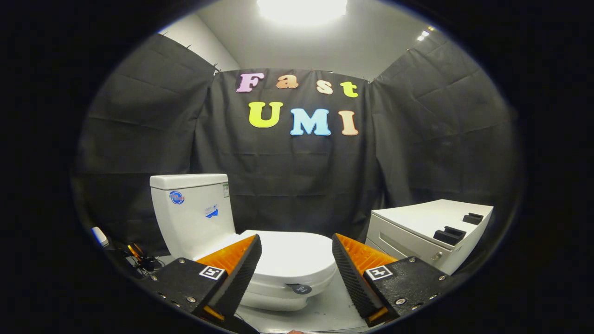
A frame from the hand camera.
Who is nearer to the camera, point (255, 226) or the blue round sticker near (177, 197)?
The blue round sticker near (177, 197).
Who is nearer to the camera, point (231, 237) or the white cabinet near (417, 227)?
The white cabinet near (417, 227).
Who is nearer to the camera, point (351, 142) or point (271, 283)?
Point (271, 283).
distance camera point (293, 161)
119 cm.
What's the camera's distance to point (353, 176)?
122 cm.
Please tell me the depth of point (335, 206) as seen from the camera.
123 cm.
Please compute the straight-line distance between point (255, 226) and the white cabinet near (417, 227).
114 cm.
